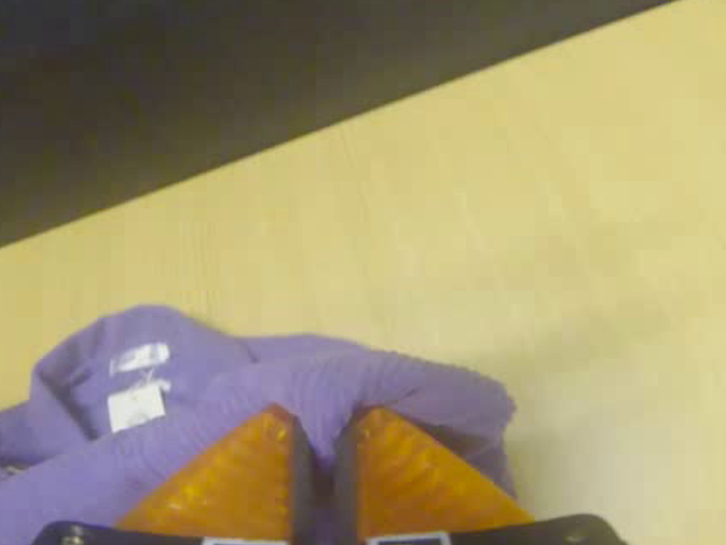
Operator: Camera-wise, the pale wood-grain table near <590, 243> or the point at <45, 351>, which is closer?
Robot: the pale wood-grain table near <590, 243>
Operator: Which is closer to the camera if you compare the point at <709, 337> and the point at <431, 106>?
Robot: the point at <709, 337>
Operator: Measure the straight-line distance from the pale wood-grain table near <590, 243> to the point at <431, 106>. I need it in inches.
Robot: approx. 7 inches
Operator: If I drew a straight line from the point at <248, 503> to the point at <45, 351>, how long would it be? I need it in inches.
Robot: approx. 15 inches
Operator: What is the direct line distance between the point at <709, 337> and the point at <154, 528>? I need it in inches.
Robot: approx. 12 inches
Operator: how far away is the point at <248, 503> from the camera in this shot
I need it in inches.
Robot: approx. 4 inches
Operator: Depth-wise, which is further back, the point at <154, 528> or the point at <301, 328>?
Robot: the point at <301, 328>
